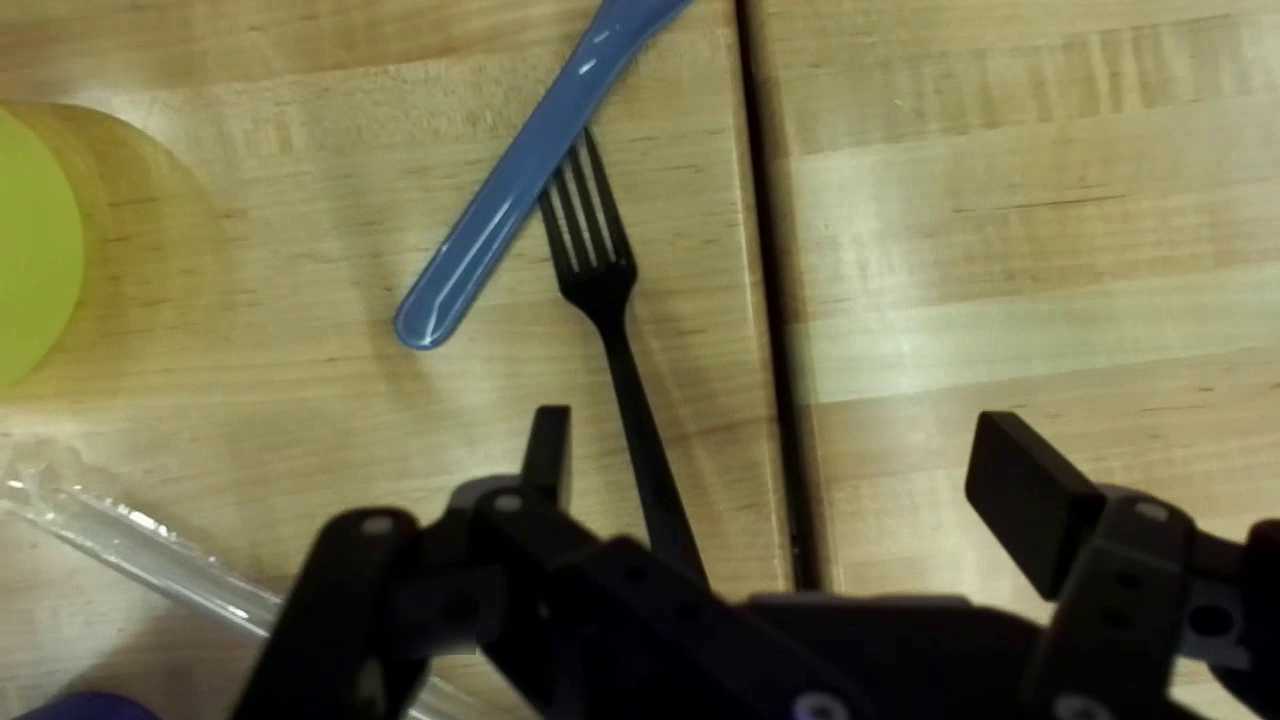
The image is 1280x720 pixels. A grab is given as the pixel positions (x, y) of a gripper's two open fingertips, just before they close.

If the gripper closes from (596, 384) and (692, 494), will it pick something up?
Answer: No

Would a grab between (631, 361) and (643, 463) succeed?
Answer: No

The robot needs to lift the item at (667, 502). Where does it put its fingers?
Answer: [[587, 426], [687, 399]]

